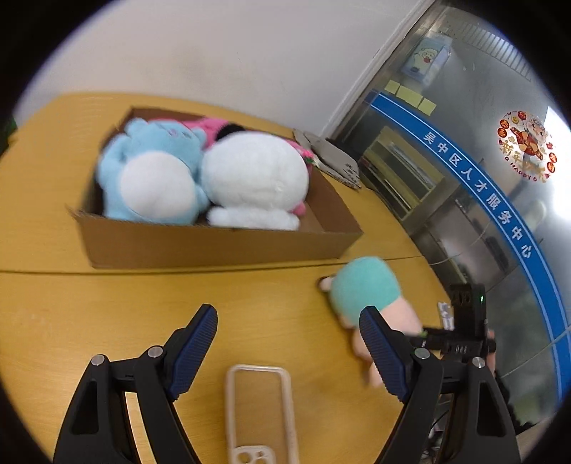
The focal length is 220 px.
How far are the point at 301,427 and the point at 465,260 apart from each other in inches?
32.71

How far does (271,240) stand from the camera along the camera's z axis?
270mm

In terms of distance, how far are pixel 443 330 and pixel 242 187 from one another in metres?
0.367

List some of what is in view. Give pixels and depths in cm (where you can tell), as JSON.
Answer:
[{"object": "blue plush", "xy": [150, 171], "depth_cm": 18.3}, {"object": "glass partition", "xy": [464, 178]}, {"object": "cardboard box", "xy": [214, 246], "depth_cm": 23.4}, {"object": "clear phone case", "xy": [260, 410]}, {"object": "white plush", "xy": [253, 175], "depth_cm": 24.3}]

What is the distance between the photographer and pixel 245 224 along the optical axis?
26.9cm

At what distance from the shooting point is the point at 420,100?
2.319 feet

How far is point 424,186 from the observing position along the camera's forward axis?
0.773 m

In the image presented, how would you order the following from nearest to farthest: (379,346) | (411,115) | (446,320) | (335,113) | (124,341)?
(379,346) < (124,341) < (446,320) < (411,115) < (335,113)

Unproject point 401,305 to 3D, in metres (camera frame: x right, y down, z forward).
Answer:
(0.159, 0.082, 0.266)

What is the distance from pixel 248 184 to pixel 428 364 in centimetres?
23.9

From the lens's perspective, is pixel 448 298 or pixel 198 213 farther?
pixel 448 298

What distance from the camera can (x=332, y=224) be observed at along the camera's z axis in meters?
0.450

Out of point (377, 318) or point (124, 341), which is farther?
point (124, 341)

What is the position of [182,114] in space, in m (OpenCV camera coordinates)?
(-0.210, -0.268, 0.351)

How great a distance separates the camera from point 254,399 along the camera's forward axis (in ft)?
0.606

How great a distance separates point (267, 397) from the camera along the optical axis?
0.192m

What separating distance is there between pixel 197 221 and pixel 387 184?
2.953 ft

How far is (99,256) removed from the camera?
165 millimetres
